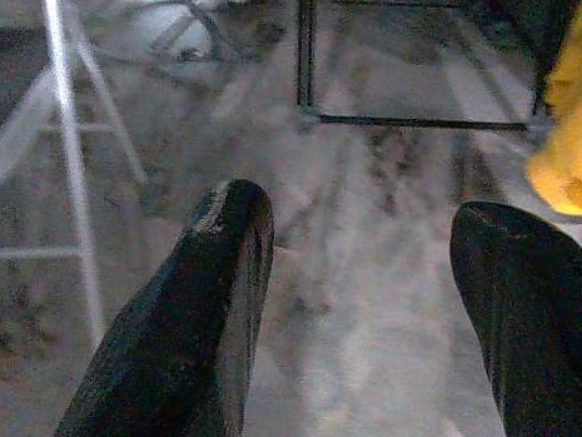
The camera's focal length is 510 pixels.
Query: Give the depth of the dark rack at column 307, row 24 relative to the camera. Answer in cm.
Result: 102.1 centimeters
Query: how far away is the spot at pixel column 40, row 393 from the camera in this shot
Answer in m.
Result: 0.758 meters
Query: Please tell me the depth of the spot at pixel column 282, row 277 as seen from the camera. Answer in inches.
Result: 34.9 inches
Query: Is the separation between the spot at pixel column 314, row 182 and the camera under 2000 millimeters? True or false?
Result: true
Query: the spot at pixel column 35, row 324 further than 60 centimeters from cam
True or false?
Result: true
